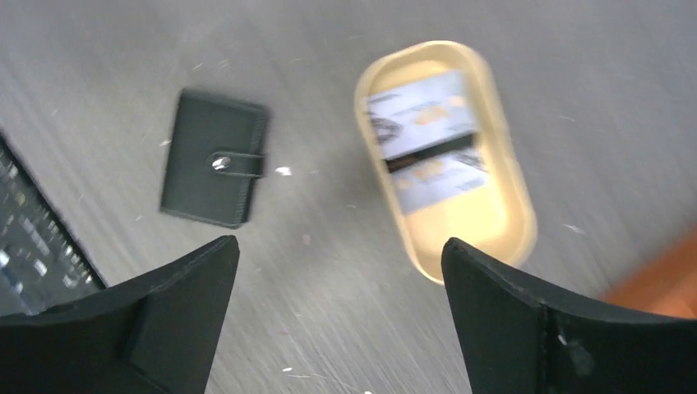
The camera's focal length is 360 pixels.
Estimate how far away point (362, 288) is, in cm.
32.7
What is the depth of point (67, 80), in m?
0.306
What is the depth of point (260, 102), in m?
0.312
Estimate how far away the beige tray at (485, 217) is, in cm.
29.0
